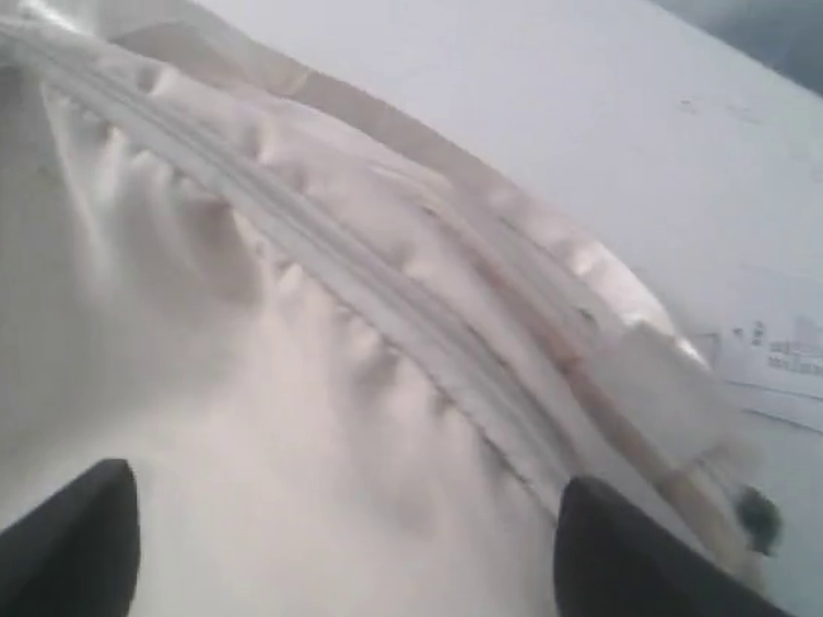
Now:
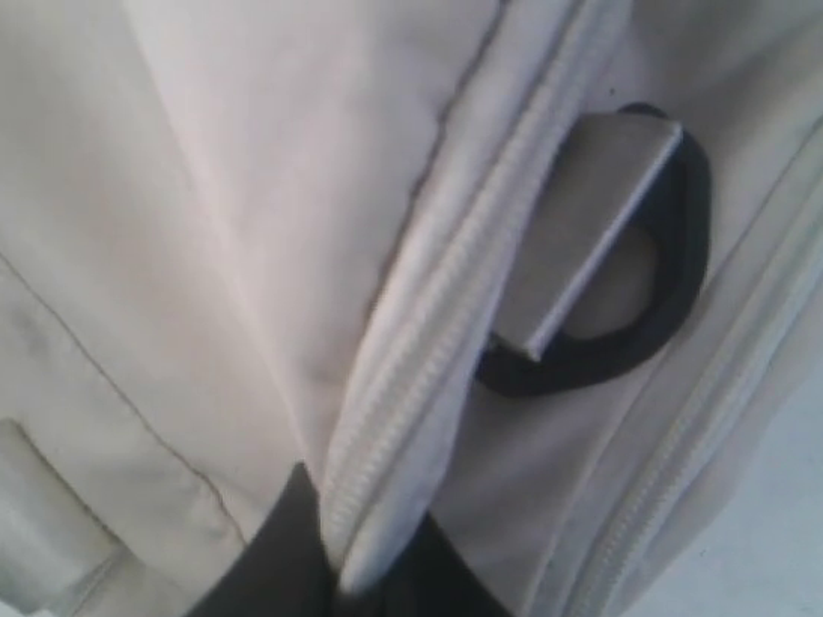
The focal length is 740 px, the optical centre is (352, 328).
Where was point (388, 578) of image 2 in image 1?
on the gripper
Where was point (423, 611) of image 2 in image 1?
on the gripper
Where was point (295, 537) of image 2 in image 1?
on the gripper
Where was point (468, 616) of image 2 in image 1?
on the gripper
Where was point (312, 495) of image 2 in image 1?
on the gripper
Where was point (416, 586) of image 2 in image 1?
on the gripper
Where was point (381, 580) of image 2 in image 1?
on the gripper
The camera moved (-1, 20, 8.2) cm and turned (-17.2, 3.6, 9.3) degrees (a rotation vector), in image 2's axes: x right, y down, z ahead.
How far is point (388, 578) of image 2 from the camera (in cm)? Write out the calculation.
Same point in image 1: it moves with the camera, so can't triangulate
Depth by eye ≈ 8.6 cm
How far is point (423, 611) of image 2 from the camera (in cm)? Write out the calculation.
Same point in image 1: it moves with the camera, so can't triangulate
Depth by eye ≈ 7.8 cm
